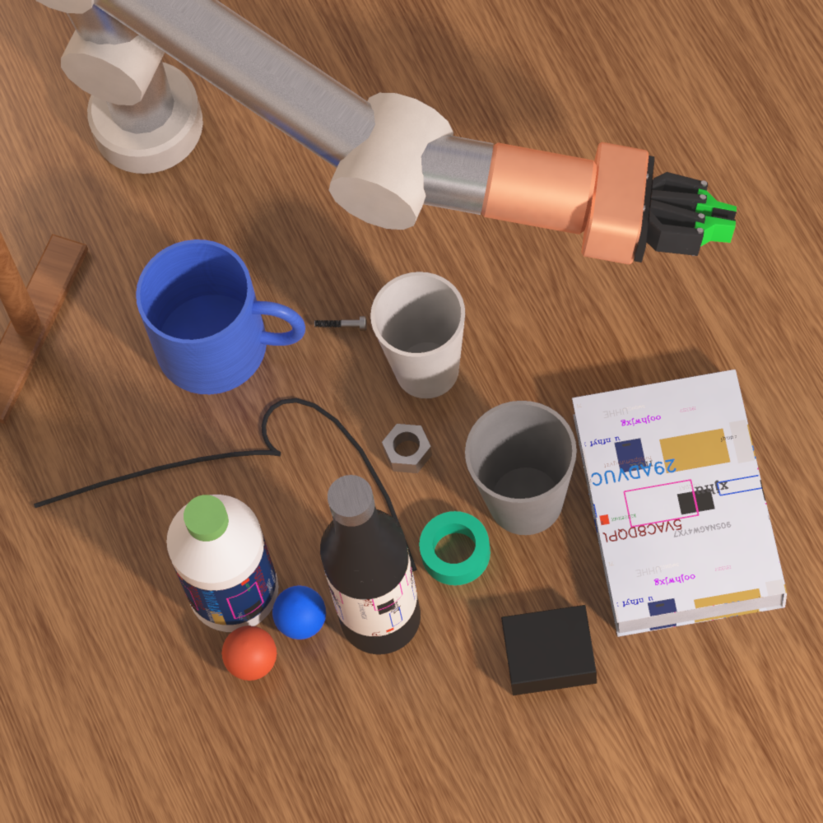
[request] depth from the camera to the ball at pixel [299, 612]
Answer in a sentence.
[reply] That's 2.00 m.
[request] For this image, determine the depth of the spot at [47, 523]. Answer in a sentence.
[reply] It's 2.08 m away.
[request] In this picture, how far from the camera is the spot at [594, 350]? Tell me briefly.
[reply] Roughly 2.11 m.
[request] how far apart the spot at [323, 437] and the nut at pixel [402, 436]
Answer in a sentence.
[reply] I get 0.06 m.
